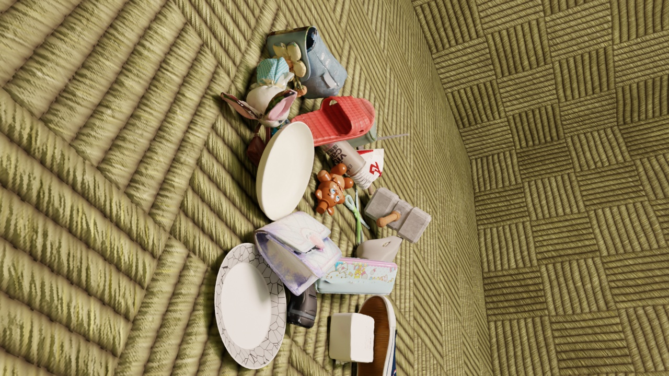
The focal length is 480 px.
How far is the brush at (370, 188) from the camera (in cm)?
138.6
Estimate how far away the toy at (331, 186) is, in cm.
107.1
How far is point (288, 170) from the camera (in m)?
0.843
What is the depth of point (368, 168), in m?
1.215
